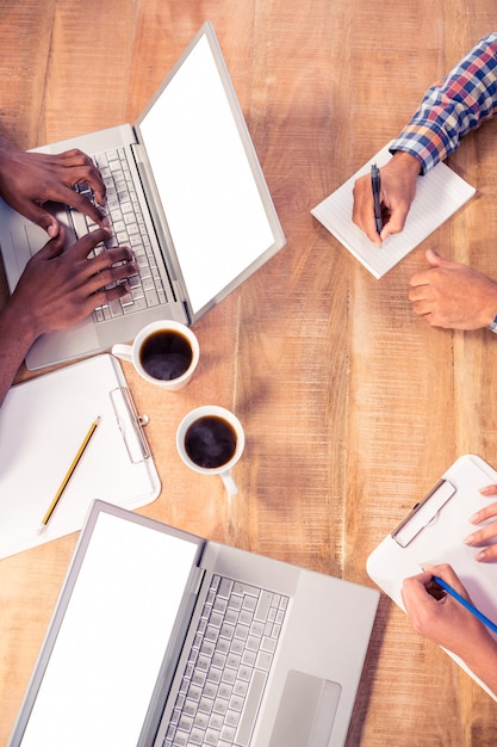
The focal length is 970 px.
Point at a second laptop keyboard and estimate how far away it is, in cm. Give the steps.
Position in the image: (227, 666)
Endpoints: (197, 746), (254, 587)
Span in pixels = sqrt((254 - 197)^2 + (746 - 587)^2) = 169 px
True span: about 24.1 cm
Depth = focal length * true span / span in pixels = 970 * 24.1 / 169 = 138.3 cm
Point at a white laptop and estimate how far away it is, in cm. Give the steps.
Position in the image: (194, 644)
Endpoints: (44, 644), (366, 648)
Span in pixels = sqrt((366 - 44)^2 + (648 - 644)^2) = 322 px
True span: about 45.4 cm
Depth = focal length * true span / span in pixels = 970 * 45.4 / 322 = 136.8 cm
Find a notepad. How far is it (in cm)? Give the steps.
Position in the image: (417, 222)
Endpoints: (334, 235), (474, 189)
Span in pixels = sqrt((474 - 334)^2 + (235 - 189)^2) = 147 px
True span: about 23.7 cm
Depth = focal length * true span / span in pixels = 970 * 23.7 / 147 = 156.4 cm
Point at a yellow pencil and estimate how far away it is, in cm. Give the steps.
Position in the image: (68, 476)
Endpoints: (38, 533), (98, 418)
Span in pixels = sqrt((98 - 38)^2 + (533 - 418)^2) = 130 px
True span: about 19.4 cm
Depth = focal length * true span / span in pixels = 970 * 19.4 / 130 = 144.8 cm
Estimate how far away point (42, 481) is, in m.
1.468
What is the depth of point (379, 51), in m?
1.634
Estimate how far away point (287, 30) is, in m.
1.649
